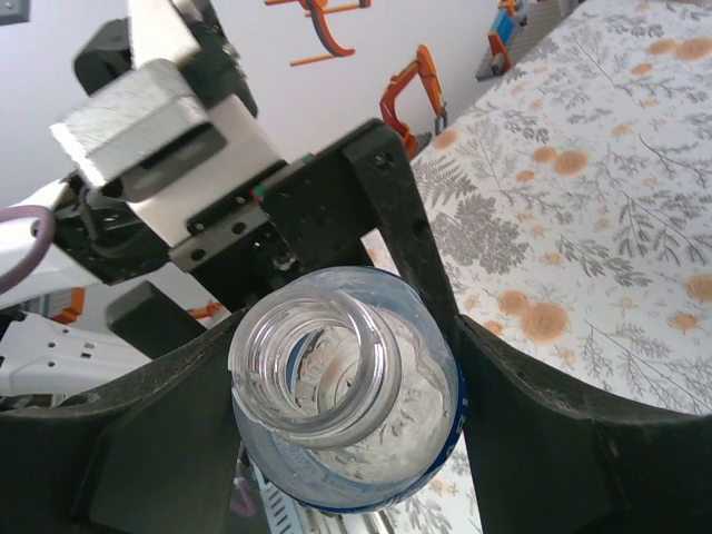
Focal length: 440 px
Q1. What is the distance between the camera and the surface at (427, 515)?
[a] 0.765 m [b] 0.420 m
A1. [b] 0.420 m

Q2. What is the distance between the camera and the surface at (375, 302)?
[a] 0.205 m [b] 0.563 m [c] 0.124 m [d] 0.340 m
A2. [c] 0.124 m

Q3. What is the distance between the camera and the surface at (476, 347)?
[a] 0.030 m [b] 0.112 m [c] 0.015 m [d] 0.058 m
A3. [b] 0.112 m

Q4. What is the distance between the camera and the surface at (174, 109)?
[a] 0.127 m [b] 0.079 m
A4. [a] 0.127 m

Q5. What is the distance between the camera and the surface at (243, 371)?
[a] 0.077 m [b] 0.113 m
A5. [b] 0.113 m

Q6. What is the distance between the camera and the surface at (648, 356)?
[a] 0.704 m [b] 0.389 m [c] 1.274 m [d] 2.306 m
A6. [b] 0.389 m

